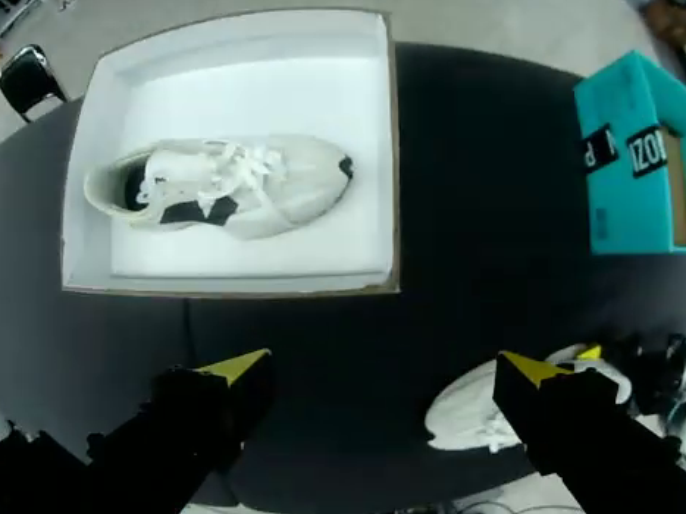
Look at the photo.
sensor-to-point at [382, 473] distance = 36.3 cm
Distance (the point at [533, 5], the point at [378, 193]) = 189.7 cm
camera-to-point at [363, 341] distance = 35.7 cm
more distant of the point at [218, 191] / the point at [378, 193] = the point at [378, 193]
